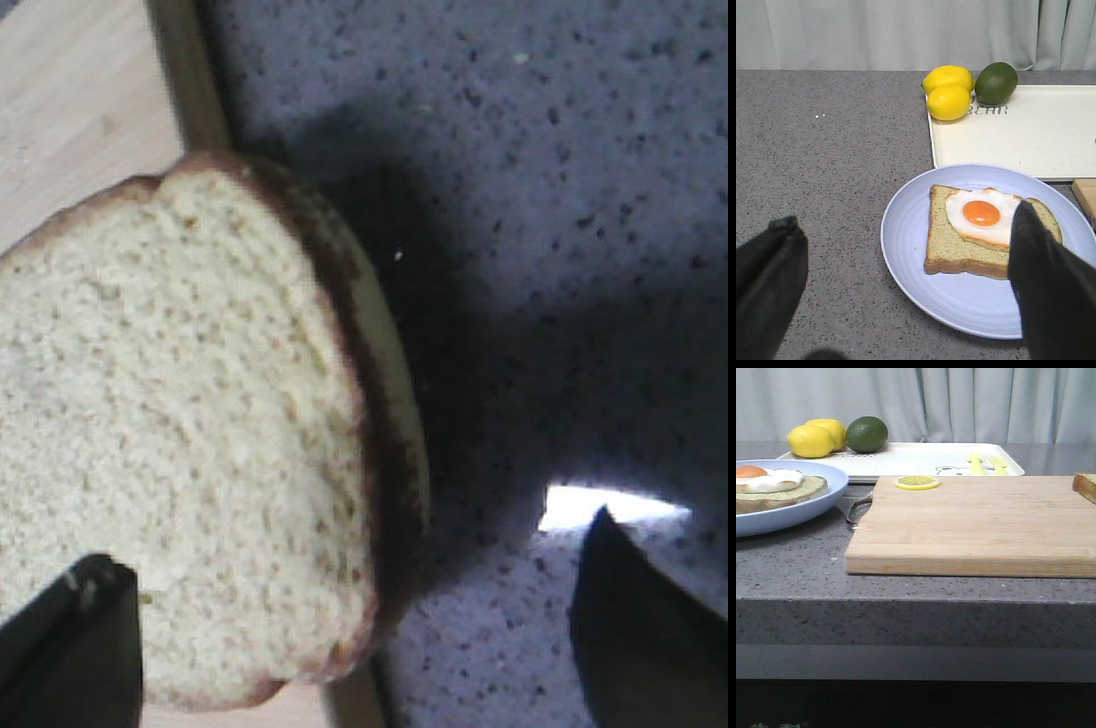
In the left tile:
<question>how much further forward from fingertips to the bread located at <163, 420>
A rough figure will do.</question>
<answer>6 centimeters</answer>
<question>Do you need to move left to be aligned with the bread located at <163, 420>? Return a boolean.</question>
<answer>true</answer>
